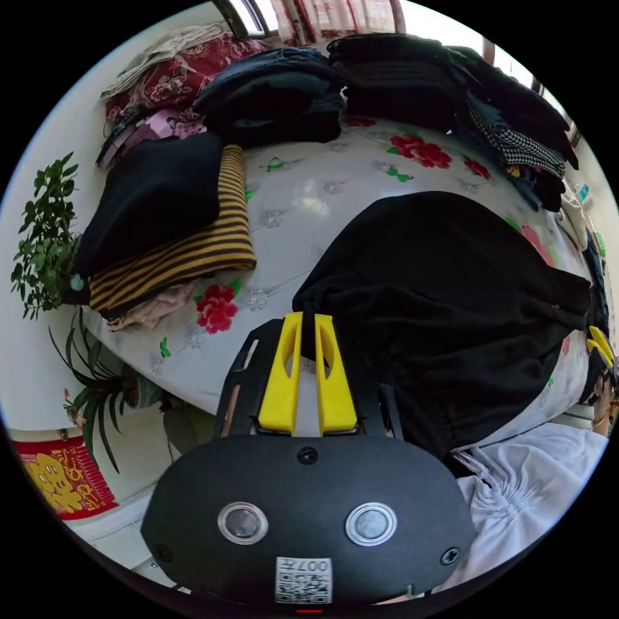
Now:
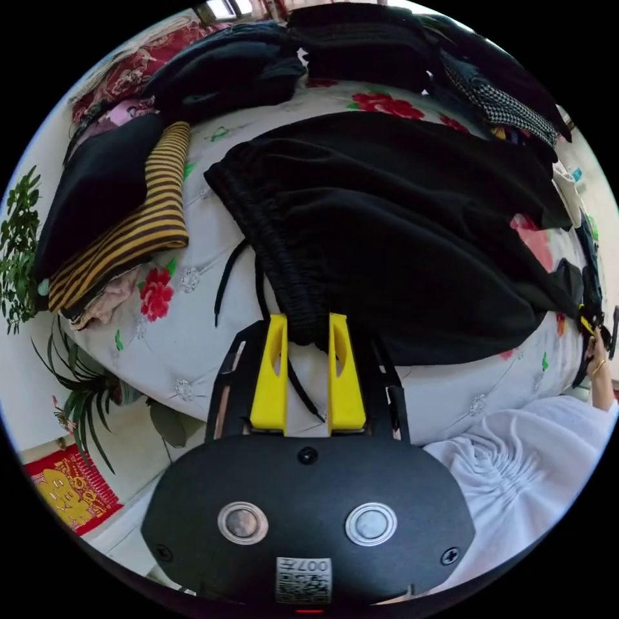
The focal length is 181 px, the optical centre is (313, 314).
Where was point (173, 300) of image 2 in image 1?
[237, 316]
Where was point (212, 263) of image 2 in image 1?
[280, 287]
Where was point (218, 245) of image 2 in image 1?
[287, 272]
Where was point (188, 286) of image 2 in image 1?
[255, 305]
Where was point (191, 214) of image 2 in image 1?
[256, 240]
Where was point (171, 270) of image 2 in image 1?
[235, 289]
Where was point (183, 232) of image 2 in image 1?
[253, 256]
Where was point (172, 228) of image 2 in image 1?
[244, 252]
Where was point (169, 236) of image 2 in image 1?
[242, 259]
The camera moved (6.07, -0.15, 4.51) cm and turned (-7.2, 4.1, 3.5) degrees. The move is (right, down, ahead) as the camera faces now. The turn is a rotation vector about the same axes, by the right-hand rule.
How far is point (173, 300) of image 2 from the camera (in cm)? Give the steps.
Same point in image 1: (237, 316)
Lens distortion: too large to triangulate
Estimated depth ≈ 20.7 cm
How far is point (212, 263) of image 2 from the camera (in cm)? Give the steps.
Same point in image 1: (280, 287)
Lens distortion: too large to triangulate
Estimated depth ≈ 20.8 cm
